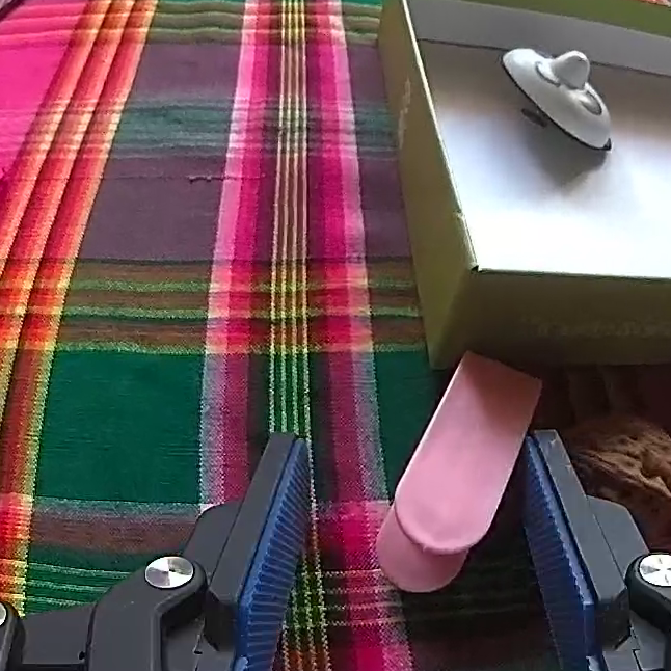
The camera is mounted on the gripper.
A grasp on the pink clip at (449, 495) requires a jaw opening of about 18 mm.
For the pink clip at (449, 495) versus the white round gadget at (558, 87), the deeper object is the white round gadget.
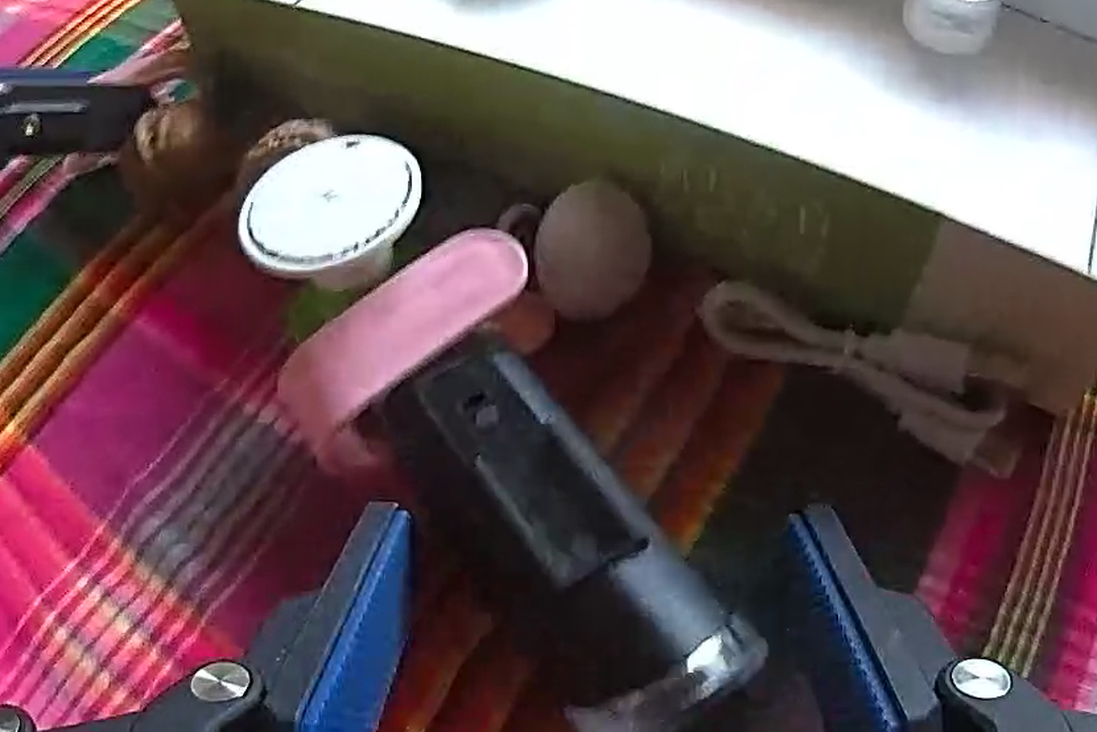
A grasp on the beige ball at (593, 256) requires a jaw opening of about 21 mm.
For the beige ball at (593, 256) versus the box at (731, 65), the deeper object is the box.
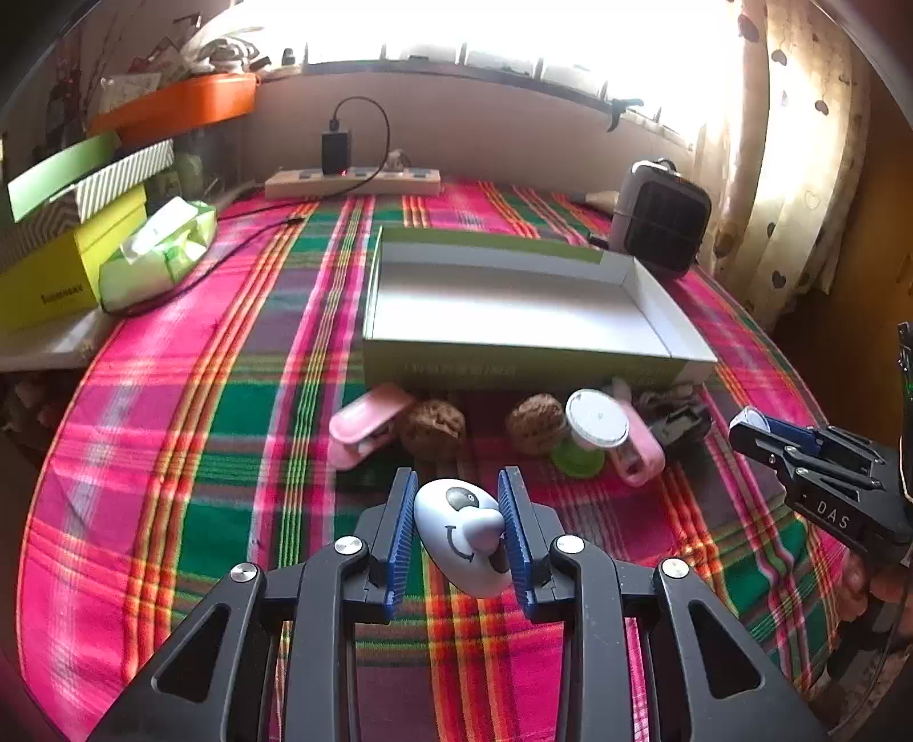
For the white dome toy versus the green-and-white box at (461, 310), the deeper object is the green-and-white box.
